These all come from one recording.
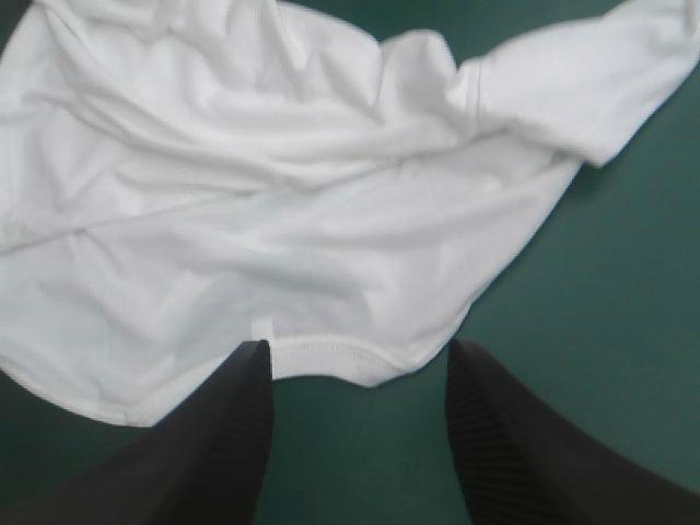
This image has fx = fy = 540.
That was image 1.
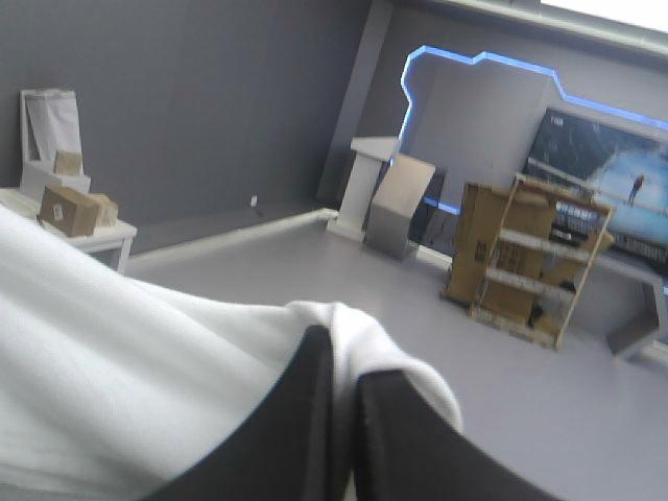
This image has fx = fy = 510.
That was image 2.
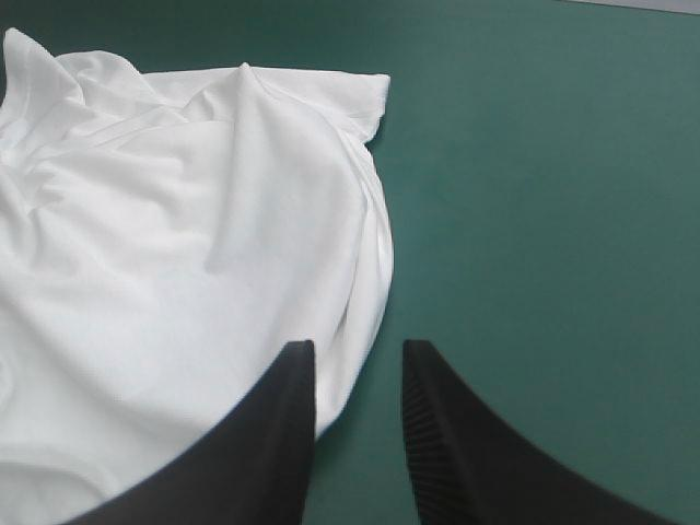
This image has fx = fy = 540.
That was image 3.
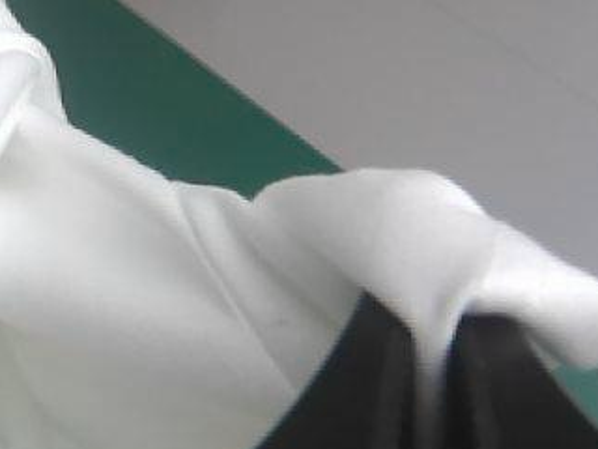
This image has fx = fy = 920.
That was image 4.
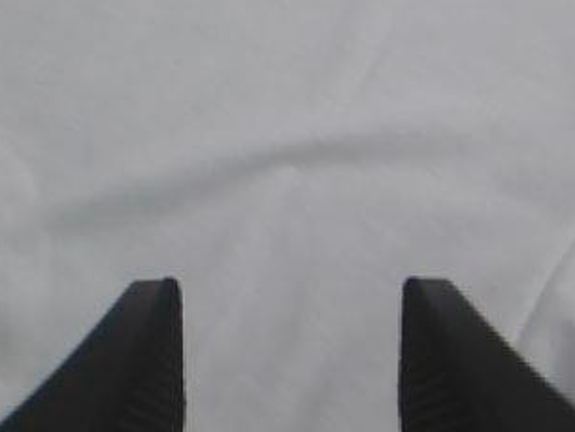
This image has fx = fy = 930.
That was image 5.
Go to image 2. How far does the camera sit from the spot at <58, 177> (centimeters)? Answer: 236.1 centimeters from the camera.
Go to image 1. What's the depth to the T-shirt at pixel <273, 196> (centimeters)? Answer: About 38.6 centimeters from the camera.
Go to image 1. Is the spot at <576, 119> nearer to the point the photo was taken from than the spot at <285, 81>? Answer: yes
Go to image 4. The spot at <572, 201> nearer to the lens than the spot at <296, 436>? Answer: no
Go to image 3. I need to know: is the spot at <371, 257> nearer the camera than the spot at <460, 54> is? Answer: yes
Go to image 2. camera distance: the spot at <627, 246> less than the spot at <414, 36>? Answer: yes
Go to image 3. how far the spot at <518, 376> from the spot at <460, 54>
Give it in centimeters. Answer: approx 31.2 centimeters
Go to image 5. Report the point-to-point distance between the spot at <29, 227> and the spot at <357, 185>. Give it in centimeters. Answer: About 12.1 centimeters apart.
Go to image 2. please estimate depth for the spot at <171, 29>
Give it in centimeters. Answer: Approximately 309.4 centimeters.
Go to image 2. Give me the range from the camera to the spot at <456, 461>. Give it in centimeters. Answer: 6.7 centimeters, roughly.
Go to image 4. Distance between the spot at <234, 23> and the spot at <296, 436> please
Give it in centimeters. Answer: Roughly 232.6 centimeters in a straight line.
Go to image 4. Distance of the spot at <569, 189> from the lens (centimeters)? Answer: Around 207.6 centimeters.
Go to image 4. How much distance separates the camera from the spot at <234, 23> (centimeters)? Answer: Looks like 234.5 centimeters.
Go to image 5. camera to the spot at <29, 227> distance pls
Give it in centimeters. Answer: The spot at <29, 227> sits about 34.1 centimeters away.
